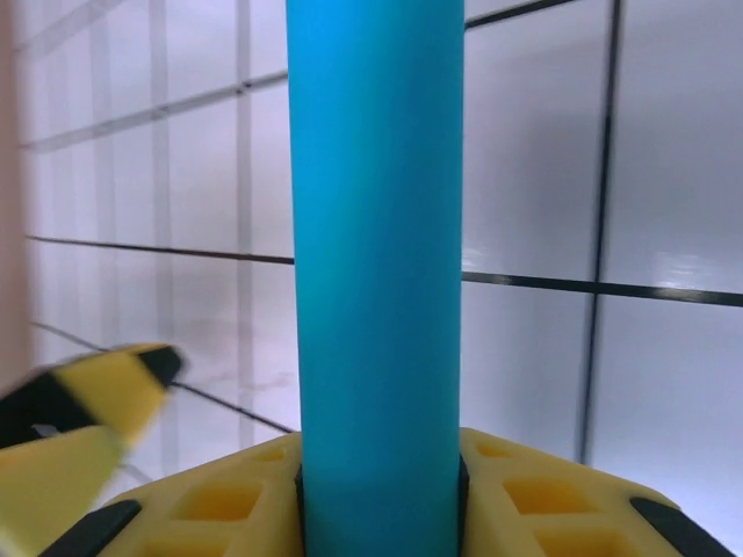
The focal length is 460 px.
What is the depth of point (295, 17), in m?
0.06
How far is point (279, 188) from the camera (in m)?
0.26
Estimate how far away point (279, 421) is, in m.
0.27
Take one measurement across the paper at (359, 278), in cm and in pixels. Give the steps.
True size ≈ 2.6 cm
Edge pixels: (296, 278), (460, 278)
Size in pixels = 460 - 296 = 164 px
